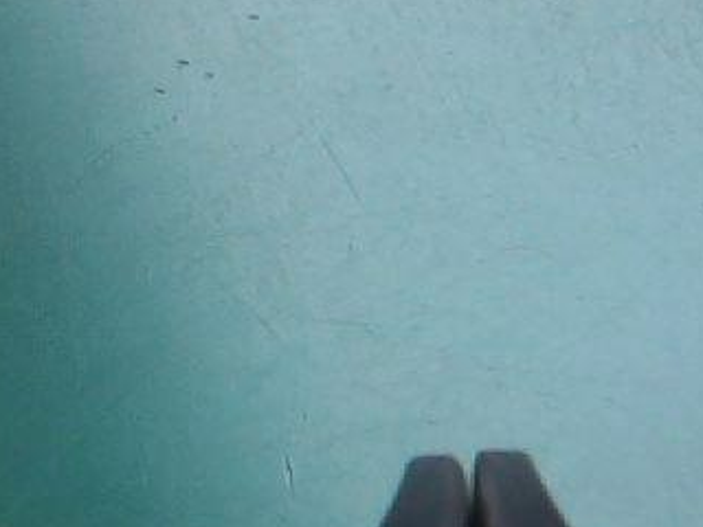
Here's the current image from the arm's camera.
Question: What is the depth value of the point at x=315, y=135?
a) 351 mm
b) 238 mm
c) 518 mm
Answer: a

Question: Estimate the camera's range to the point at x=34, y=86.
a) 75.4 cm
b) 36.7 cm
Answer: b

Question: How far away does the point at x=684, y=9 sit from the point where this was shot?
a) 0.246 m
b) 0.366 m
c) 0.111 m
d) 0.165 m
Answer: b

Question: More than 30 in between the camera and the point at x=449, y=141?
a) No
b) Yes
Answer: a

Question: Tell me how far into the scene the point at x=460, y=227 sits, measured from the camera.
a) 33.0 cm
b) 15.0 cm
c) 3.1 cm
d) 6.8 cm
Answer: a

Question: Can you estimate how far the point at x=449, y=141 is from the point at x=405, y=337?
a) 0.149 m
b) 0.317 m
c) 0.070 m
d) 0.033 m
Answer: c

